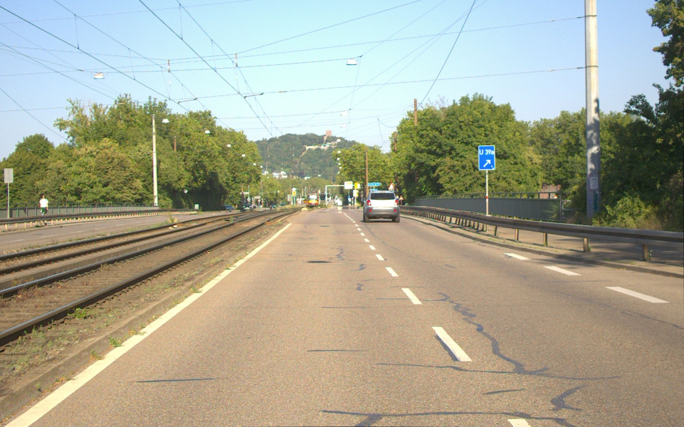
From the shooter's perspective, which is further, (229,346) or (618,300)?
(618,300)

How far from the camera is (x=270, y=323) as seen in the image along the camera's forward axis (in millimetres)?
14587

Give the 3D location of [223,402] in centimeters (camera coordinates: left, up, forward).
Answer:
(85, -141, 895)

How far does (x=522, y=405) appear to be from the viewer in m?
8.91

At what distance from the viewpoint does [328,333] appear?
13.6m

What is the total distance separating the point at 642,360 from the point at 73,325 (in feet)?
21.8

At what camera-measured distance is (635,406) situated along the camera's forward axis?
29.3ft

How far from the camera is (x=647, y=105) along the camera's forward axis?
1808 inches

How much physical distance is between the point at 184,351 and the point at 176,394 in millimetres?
2603

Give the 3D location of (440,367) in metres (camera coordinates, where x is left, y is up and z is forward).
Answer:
(-0.91, -1.41, 10.97)

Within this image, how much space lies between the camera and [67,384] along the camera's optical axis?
9743 mm

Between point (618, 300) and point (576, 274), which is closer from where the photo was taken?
point (618, 300)

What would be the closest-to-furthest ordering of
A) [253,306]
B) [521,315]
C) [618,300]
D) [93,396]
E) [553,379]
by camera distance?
[93,396] → [553,379] → [521,315] → [253,306] → [618,300]

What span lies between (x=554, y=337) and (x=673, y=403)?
14.0ft

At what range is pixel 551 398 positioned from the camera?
9247 millimetres

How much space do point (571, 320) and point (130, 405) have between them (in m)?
7.48

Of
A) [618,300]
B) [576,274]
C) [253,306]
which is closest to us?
[253,306]

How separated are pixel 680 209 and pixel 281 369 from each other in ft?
92.8

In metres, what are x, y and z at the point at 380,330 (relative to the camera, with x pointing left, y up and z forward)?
(-0.47, -1.39, 14.09)

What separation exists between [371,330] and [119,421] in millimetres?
6000

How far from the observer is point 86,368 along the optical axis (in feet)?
34.6

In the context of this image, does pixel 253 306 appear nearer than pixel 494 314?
No

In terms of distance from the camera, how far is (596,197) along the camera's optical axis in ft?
149
